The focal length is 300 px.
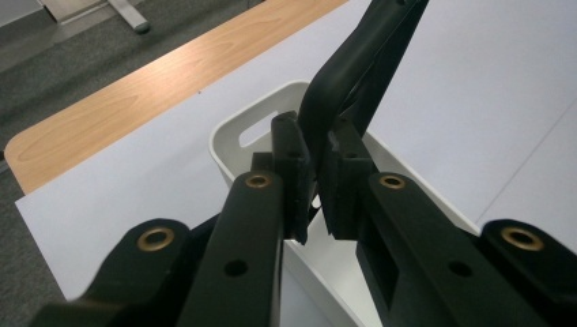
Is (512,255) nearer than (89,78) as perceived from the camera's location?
Yes

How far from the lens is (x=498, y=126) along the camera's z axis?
12.89 inches

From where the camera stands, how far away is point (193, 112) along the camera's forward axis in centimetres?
32.3

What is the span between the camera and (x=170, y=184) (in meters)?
0.282

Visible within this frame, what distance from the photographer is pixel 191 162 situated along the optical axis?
0.294m

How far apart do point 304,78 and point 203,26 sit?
1259 mm

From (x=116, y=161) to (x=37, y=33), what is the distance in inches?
60.92

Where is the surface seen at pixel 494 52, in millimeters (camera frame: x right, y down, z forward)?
(269, -145, 383)

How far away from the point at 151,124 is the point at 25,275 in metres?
0.942

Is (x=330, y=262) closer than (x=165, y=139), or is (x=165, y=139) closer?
(x=330, y=262)

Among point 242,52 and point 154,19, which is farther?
point 154,19

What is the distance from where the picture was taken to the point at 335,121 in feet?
0.359

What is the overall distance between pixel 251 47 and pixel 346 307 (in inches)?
13.87

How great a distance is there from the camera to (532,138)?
1.053 ft

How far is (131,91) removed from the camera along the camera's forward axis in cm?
36.2

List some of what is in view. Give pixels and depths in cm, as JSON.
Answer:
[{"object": "case", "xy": [350, 75], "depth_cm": 9.5}]

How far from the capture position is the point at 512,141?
1.047 feet

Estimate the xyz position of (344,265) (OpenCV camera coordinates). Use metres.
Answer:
(0.048, 0.086, 0.251)
